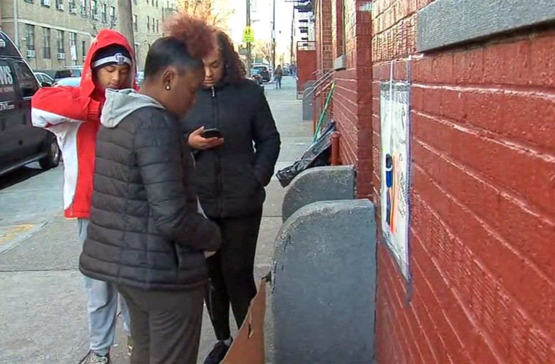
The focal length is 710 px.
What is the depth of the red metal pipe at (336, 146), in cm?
650.4
